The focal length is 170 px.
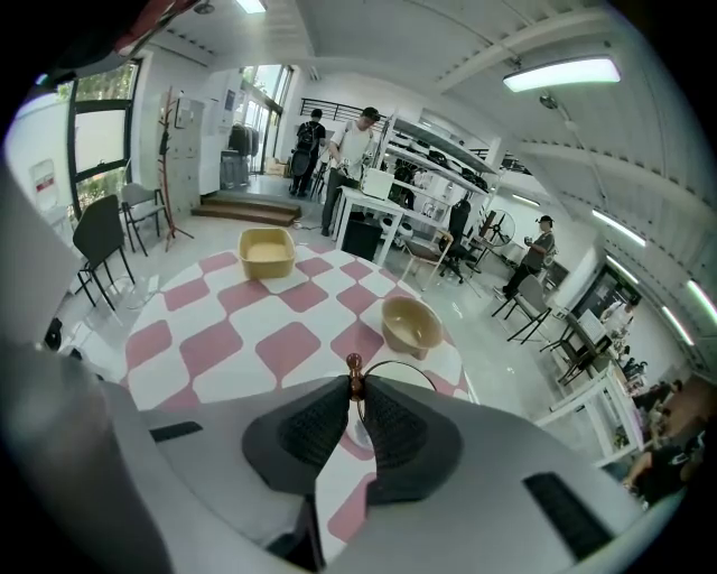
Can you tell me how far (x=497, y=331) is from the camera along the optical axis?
175.6 cm

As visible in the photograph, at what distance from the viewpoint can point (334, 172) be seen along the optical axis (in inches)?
74.50

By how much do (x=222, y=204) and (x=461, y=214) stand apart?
12.207ft

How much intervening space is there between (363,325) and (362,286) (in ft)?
0.368

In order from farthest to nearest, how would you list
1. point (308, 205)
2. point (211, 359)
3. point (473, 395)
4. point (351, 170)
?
point (308, 205) > point (351, 170) > point (473, 395) > point (211, 359)

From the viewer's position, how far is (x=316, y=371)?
215mm

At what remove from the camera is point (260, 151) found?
391.7 centimetres

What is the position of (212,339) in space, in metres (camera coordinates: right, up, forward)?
(-0.213, -0.074, 0.194)

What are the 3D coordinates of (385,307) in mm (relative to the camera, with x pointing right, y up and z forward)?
(48, -35, 298)

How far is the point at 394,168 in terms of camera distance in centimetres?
310.1

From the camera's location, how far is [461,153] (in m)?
1.901

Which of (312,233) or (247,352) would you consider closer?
(247,352)

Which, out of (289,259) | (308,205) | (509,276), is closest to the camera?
(289,259)

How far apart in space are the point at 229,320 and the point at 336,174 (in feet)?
7.376

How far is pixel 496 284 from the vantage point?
319.1cm

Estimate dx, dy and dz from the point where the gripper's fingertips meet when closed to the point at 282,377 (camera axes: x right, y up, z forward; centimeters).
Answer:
(-9.2, -6.3, 8.8)

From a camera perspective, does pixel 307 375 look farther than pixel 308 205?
No

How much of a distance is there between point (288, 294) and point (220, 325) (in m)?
0.130

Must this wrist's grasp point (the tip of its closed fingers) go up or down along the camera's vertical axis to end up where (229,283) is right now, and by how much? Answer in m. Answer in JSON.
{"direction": "up", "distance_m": 0.064}

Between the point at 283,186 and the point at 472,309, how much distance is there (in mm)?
4368

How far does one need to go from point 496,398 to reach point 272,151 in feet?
26.227

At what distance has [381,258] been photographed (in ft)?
6.154

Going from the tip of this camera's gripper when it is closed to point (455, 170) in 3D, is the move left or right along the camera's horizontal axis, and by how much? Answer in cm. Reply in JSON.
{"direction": "right", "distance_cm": 144.3}

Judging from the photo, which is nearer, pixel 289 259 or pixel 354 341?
pixel 354 341

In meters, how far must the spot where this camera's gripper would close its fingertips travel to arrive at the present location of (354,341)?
0.168

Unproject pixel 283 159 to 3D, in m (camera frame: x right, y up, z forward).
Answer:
(-2.772, 4.766, 5.058)

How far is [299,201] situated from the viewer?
2.721 metres
